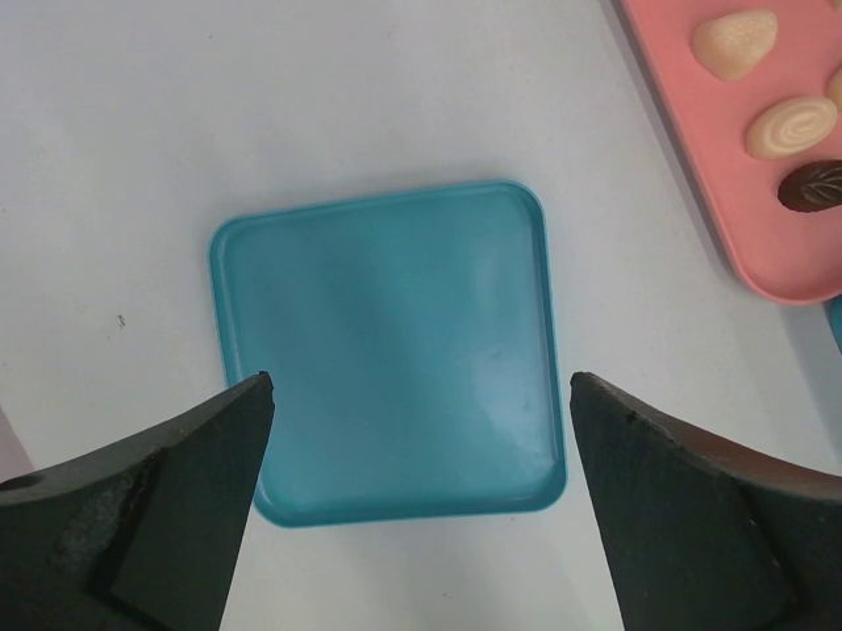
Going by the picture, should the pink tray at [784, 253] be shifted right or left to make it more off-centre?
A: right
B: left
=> A
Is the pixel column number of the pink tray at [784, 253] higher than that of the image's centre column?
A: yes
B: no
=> A
